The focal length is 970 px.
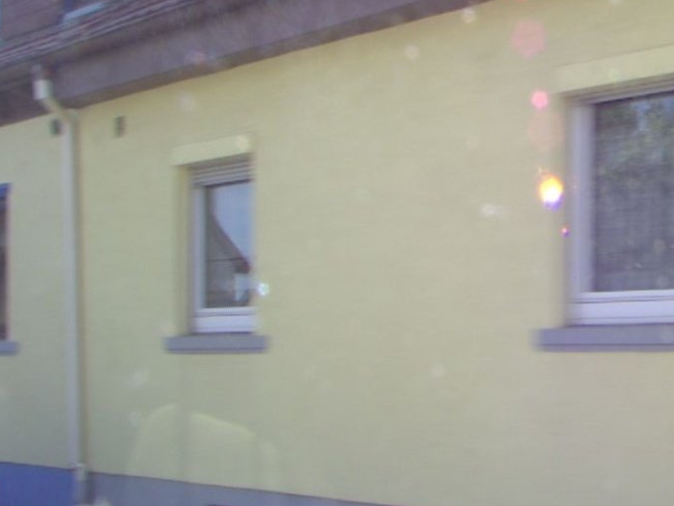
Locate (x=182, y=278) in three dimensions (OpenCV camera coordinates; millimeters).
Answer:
(-1122, 201, 7927)

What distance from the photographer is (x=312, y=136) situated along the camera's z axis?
684 centimetres

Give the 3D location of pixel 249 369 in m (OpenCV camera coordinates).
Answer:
(-0.60, 0.80, 7.21)

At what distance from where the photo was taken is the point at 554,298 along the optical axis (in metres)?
5.31

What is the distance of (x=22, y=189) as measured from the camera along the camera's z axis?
9.68 metres

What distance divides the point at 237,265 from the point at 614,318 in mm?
3454

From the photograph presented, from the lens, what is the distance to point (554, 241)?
17.6 feet

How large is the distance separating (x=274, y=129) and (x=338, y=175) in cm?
77

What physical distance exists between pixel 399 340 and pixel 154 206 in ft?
9.22

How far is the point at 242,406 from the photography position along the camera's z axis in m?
7.25

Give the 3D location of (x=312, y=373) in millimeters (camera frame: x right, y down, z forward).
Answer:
(-152, 777, 6741)

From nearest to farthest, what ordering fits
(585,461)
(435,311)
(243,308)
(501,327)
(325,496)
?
(585,461), (501,327), (435,311), (325,496), (243,308)

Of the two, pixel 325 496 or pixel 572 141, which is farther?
pixel 325 496

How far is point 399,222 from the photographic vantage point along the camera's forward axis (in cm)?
624

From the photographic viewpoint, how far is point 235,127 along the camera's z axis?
24.6 ft

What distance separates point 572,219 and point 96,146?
4.71 m

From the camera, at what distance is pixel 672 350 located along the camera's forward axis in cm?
471

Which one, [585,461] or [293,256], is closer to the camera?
[585,461]

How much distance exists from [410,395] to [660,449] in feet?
5.88

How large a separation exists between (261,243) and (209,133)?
990mm

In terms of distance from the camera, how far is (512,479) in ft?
17.8

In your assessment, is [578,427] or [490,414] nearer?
[578,427]

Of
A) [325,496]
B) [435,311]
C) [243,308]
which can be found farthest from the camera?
[243,308]
